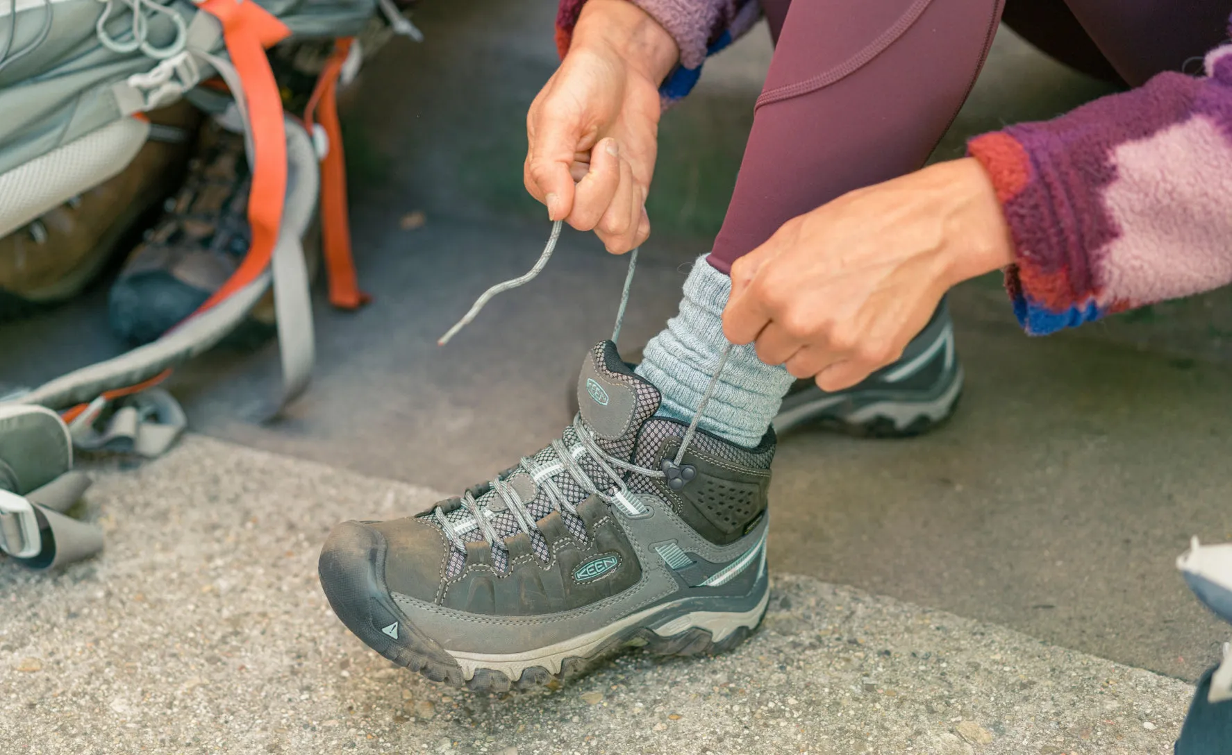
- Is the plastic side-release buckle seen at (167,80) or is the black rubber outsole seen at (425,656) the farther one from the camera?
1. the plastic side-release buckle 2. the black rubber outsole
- 1
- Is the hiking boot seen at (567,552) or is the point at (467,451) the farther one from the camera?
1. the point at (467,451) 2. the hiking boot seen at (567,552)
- 1
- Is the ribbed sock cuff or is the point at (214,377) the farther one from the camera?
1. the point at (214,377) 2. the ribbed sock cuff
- 1
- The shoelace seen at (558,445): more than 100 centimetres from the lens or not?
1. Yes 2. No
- 2
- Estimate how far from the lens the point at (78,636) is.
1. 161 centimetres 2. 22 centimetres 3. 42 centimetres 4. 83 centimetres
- 4
